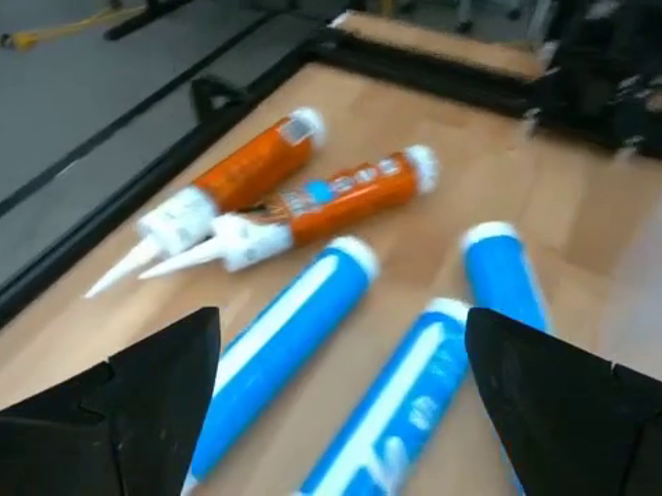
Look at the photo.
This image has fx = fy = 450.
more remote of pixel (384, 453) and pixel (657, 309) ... Pixel (657, 309).
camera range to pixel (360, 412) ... 0.277 metres.
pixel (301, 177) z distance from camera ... 0.479 metres.
